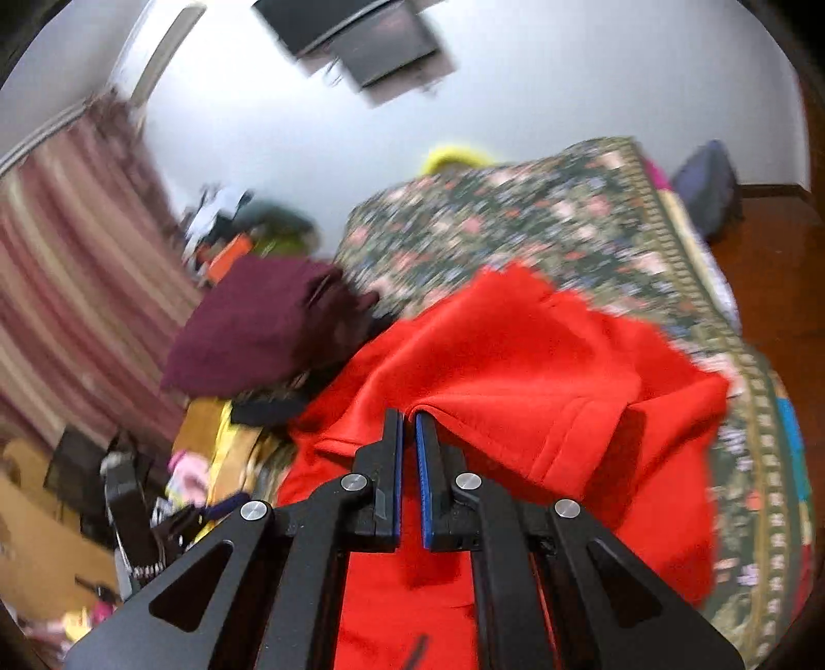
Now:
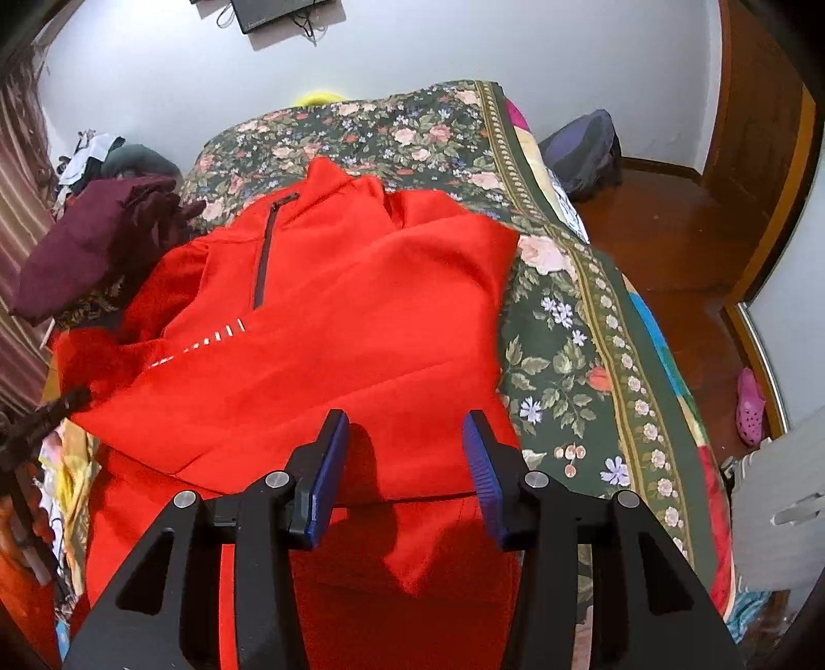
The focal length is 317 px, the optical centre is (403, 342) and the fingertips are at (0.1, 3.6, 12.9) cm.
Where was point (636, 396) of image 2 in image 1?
[774, 509]
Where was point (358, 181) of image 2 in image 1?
[563, 295]
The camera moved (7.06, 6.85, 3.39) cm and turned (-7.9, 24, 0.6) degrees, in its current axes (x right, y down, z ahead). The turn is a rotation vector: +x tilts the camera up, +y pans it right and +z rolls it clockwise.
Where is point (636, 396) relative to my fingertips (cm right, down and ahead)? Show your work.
In image 1: (774, 509)
Lens distortion: too large to triangulate
Estimated depth ≈ 15.8 cm
Right of the camera ≈ 14.6 cm
Down from the camera ≈ 3.4 cm
Offset = (right, down, depth) - fingertips = (14.6, 3.4, 15.8) - (0.1, 3.6, 12.9) = (14.5, -0.2, 2.9) cm
Would closing now pinch that exact spot? no
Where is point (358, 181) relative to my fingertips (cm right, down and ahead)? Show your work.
In image 1: (563, 295)
Lens distortion: too large to triangulate
Estimated depth ≈ 26.2 cm
Right of the camera ≈ -4.1 cm
Down from the camera ≈ -14.7 cm
Offset = (right, down, depth) - fingertips = (-4.1, -14.7, 26.2) - (0.1, 3.6, 12.9) = (-4.2, -18.3, 13.3) cm
Would closing now pinch that exact spot? no
